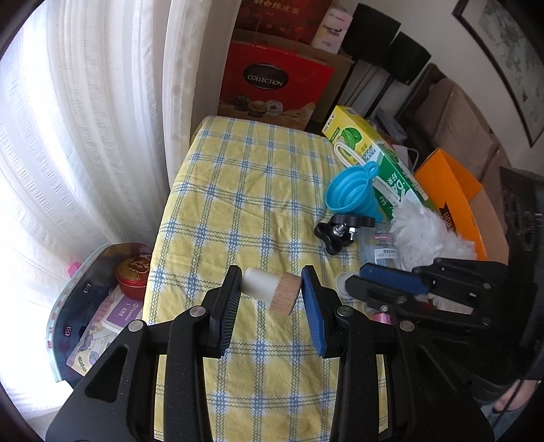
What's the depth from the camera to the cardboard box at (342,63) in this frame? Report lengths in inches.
Roughly 19 in.

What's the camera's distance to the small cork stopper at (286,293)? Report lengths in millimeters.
It's 106 mm away.

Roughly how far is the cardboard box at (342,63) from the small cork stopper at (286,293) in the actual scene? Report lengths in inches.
It's about 27 in.

